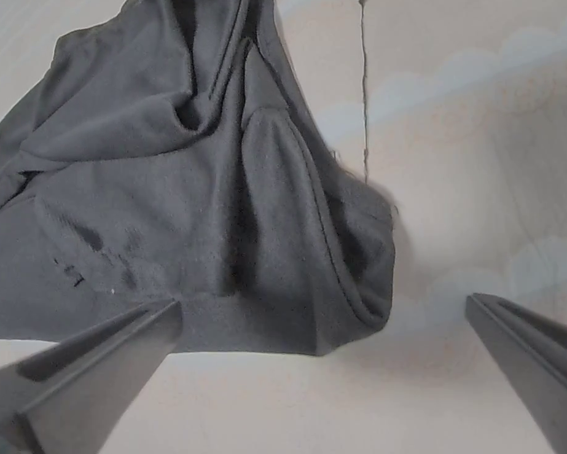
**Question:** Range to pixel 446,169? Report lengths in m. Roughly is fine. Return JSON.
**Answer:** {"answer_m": 0.10}

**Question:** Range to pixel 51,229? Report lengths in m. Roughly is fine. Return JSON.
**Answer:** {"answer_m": 0.17}

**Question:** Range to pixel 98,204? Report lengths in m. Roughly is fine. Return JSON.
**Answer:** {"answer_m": 0.16}

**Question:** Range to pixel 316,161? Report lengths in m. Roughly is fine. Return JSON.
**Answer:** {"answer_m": 0.12}

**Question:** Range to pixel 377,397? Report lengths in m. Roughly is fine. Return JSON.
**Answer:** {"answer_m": 0.11}

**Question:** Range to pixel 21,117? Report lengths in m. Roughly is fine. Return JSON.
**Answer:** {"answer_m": 0.20}

